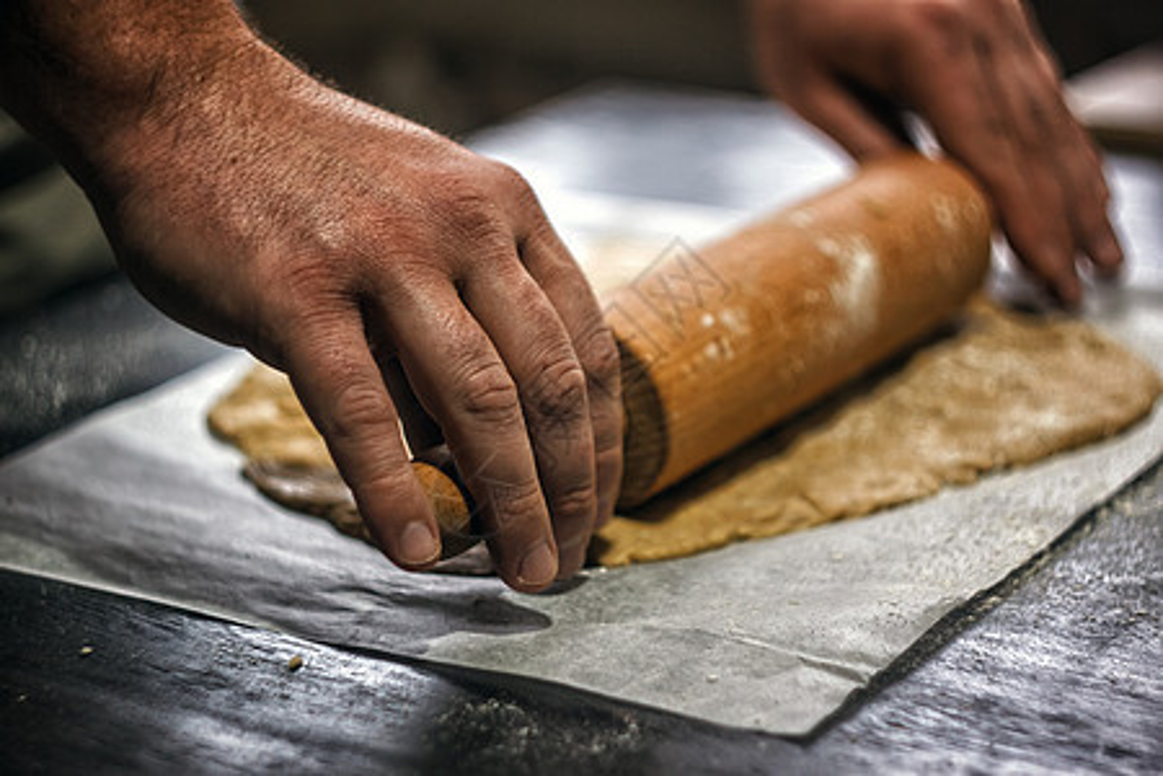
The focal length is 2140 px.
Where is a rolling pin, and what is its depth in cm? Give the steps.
Position in the image: (779, 319)
Endpoints: (443, 521), (980, 195)
Span in the image = √((980 − 443)² + (521 − 195)²) = 628 px
Real span ≈ 23.0 cm
Depth = focal length × real span ÷ span in the image = 2140 × 23.0 ÷ 628 = 78.4 cm
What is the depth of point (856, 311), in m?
0.800
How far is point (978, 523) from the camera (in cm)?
72.3
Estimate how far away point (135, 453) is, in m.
0.783
